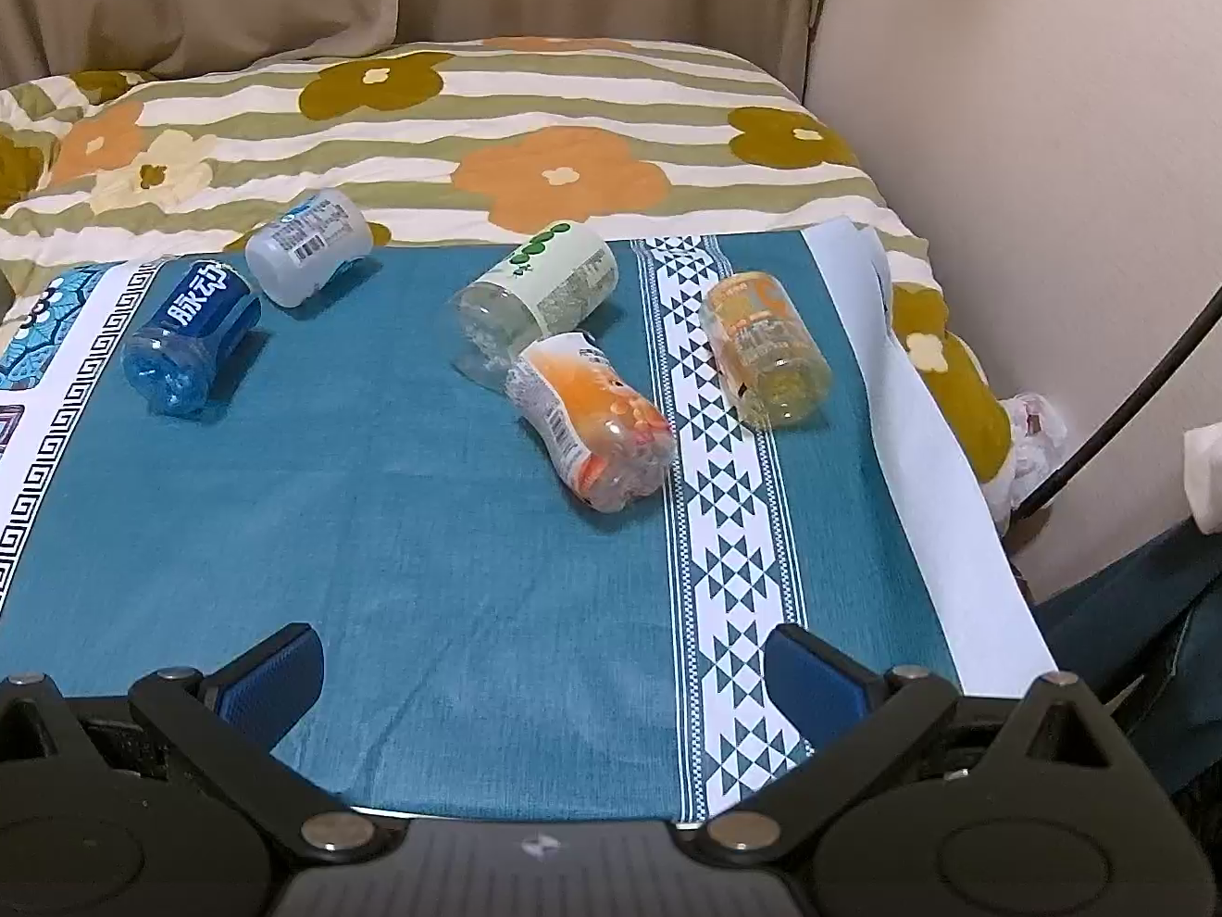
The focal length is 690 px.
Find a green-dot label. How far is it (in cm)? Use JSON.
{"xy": [540, 287], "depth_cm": 38.6}
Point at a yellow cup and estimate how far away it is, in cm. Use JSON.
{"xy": [763, 349], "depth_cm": 36.1}
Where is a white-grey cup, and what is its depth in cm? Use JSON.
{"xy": [309, 244], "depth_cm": 43.0}
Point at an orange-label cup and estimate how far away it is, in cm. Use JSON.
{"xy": [592, 420], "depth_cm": 33.0}
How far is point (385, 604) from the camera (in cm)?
33.3
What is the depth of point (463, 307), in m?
0.405
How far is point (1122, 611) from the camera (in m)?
0.296
